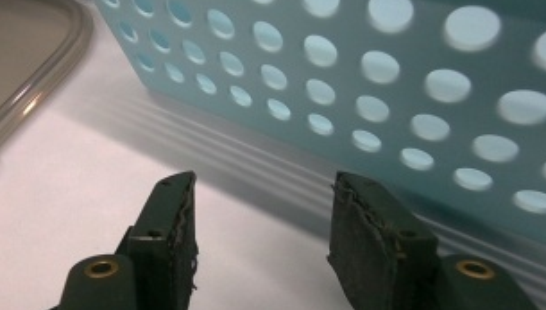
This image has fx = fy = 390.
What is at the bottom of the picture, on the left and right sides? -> The gripper's two dark fingers
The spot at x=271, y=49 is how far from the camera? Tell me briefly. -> I'd estimate 10.8 cm.
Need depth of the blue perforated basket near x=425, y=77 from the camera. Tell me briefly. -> Its depth is about 9.1 cm.
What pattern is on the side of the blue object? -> It has rows of round holes.
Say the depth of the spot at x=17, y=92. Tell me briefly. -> Maybe 17.9 cm.
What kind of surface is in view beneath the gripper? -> It is a smooth, pale, whitish surface.
